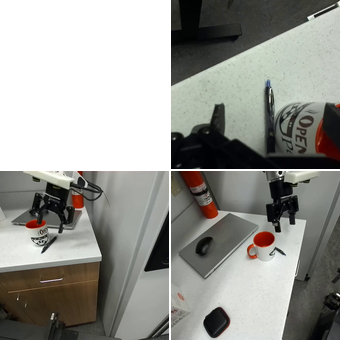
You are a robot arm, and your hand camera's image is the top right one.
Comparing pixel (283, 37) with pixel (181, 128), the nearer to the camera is pixel (181, 128).
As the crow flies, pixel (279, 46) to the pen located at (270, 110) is 9.7 centimeters.
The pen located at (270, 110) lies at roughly 27.0 centimeters from the camera.
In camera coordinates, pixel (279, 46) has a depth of 28.8 centimeters.
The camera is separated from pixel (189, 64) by 109.9 centimeters.
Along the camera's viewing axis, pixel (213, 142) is 10.2 centimeters out.
